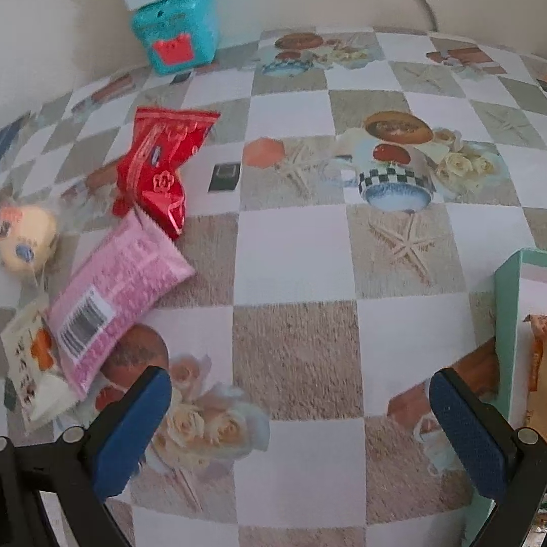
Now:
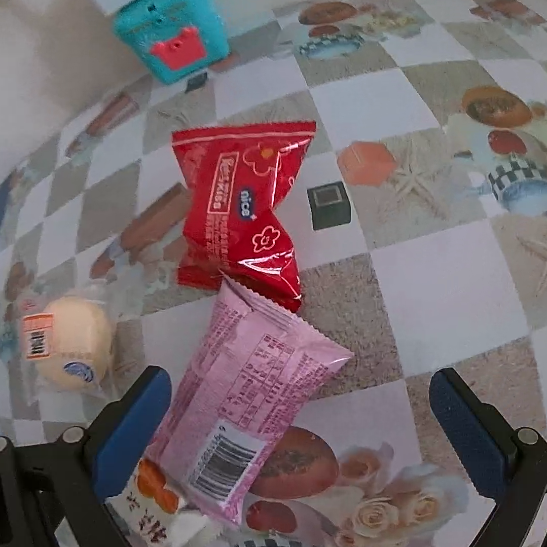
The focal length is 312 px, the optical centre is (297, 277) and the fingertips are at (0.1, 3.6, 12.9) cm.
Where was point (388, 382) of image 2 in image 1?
[220, 305]
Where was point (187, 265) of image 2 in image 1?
[119, 199]
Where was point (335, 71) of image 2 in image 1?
[276, 86]
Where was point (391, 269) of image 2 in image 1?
[252, 227]
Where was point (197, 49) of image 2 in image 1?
[187, 52]
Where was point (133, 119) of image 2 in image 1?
[127, 96]
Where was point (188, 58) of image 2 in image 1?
[179, 58]
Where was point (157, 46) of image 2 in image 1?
[158, 43]
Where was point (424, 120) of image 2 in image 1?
[324, 129]
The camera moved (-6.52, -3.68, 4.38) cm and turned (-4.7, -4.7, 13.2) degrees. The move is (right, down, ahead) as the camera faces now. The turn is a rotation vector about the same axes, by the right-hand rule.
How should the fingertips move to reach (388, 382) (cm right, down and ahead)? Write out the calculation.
Same point in image 1: (220, 305)
Lens distortion: small
Corrected for the turn = (220, 305) rotated by (4.7, 4.7, -13.2) degrees = (252, 293)
Parallax in x = 252 - 388 = -136 px
Pixels from centre = 252 - 297 = -45 px
Depth = (focal length * move right - pixels from centre * move ahead) / parallax = (312 * (-6.52) - (-45) * 4.38) / (-136) = (-2034.24 - (-197.1)) / (-136) = -1837.14 / (-136) = 13.5 cm
Right of the camera: about 4.2 cm
Down from the camera: about 4.9 cm
From the fingertips = (right, down, depth) - fingertips = (4.2, 4.9, 13.5) - (0.1, 3.6, 12.9) = (4.1, 1.3, 0.6) cm
Would closing now pinch that exact spot? maybe
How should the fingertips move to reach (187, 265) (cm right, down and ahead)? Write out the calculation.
Same point in image 1: (119, 199)
Lens distortion: too large to triangulate
Depth by eye: about 15.9 cm
Right of the camera: about -5.8 cm
Down from the camera: about -0.6 cm
From the fingertips = (right, down, depth) - fingertips = (-5.8, -0.6, 15.9) - (0.1, 3.6, 12.9) = (-5.9, -4.2, 3.0) cm
Would closing now pinch that exact spot? no
